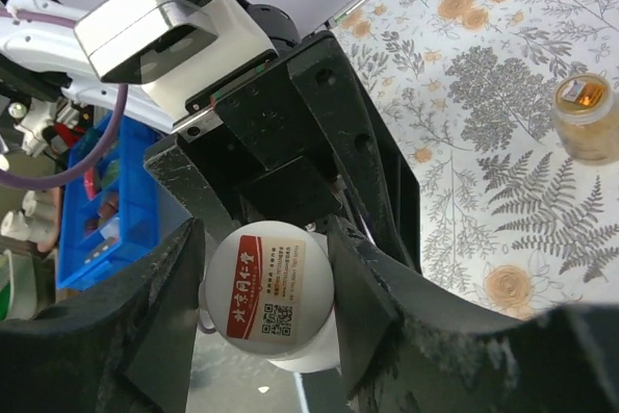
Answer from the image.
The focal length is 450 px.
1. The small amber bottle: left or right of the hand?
right
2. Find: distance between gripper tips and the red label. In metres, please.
0.027
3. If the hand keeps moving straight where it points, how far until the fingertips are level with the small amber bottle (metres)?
0.173
